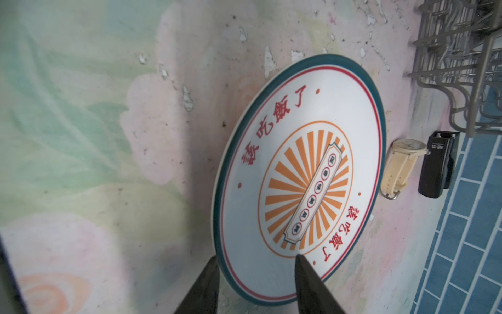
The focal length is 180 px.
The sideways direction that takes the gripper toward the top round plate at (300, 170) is right.
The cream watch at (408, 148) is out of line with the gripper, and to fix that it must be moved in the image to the left.
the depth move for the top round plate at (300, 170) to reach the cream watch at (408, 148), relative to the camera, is farther
